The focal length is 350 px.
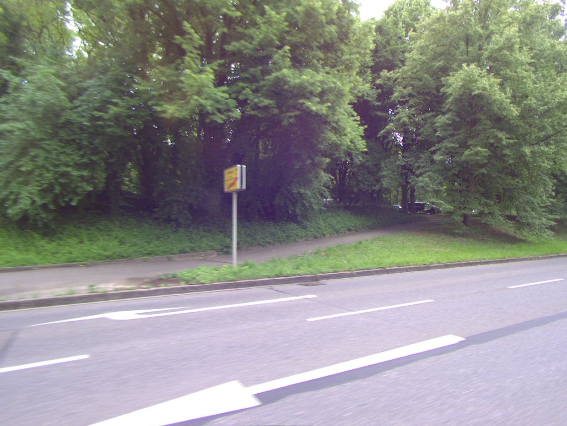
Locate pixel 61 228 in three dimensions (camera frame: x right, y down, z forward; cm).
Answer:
(-737, 49, 1147)

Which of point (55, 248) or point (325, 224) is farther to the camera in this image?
point (325, 224)

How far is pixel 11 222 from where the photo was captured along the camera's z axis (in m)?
10.4

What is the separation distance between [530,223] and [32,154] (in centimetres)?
2226

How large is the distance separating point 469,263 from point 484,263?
510 mm

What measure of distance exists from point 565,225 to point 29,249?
35.6 m

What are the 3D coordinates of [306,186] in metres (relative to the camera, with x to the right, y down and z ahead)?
(0.91, -1.03, 14.21)

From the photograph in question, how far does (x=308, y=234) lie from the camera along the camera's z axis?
58.8 ft

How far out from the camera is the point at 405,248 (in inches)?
563

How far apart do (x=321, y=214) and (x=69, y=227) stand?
13.9 metres

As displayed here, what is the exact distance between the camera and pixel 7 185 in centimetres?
978

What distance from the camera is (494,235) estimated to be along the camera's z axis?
2034cm

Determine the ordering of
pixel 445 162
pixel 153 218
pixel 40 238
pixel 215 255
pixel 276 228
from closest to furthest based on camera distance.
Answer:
1. pixel 40 238
2. pixel 215 255
3. pixel 153 218
4. pixel 276 228
5. pixel 445 162

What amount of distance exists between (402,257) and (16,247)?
1166cm

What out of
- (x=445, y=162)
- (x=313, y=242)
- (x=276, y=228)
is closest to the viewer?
(x=313, y=242)

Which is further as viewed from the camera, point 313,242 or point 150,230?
point 313,242

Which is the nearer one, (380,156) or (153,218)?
(153,218)

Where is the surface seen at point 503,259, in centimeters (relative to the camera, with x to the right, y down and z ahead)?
(845, 173, 1354)

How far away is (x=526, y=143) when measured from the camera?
56.1ft

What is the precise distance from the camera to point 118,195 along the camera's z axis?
533 inches

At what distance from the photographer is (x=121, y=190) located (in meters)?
16.1

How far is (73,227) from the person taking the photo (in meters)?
11.9

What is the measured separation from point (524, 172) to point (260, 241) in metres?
16.6
